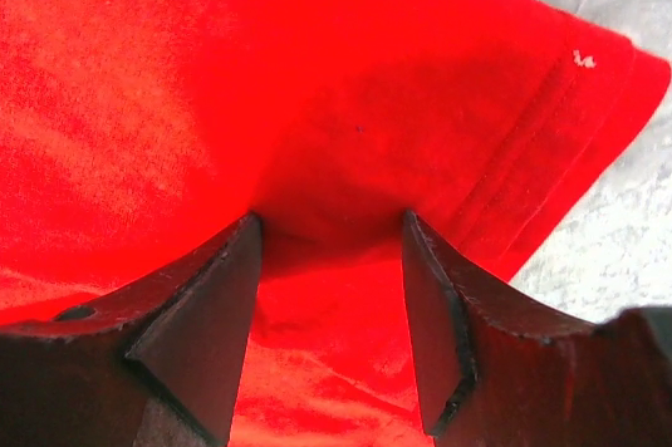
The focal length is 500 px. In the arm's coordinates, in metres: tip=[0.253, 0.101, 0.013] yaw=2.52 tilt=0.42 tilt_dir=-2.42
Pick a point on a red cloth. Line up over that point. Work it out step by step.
Red cloth: pixel (180, 48)
Going straight down, the gripper lands at: (328, 212)
Gap right in the image ≈ -0.038 m
Gap up in the image ≈ 0.053 m
Image right, in the arm's axes = (cos(yaw), sin(yaw)) = (cos(2.52), sin(2.52)) = (-0.813, 0.582)
Image up, in the arm's axes = (-sin(yaw), cos(yaw)) = (-0.582, -0.813)
Move = gap right * image right + gap up * image up = -0.038 * (-0.813, 0.582) + 0.053 * (-0.582, -0.813) = (0.000, -0.065) m
New position = tip + move = (0.253, 0.101) + (0.000, -0.065) = (0.253, 0.036) m
Length of the move = sqrt(0.000^2 + (-0.065)^2) = 0.065 m
Lined up before moving (within 0.02 m)? 0.065 >= 0.02, so no
